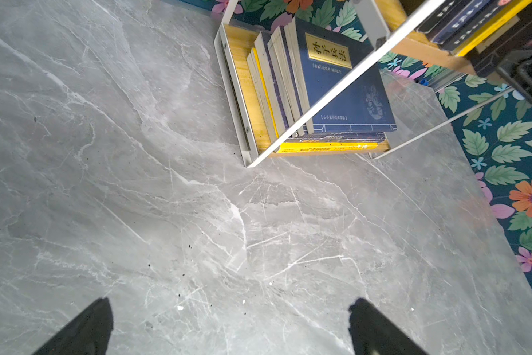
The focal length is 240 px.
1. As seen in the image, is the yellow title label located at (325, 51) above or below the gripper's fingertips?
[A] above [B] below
[A]
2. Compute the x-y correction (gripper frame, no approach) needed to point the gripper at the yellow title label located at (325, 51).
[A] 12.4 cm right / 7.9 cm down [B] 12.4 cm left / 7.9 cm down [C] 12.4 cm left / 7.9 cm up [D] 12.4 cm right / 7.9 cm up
[D]
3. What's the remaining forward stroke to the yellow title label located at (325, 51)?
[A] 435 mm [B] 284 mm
[B]
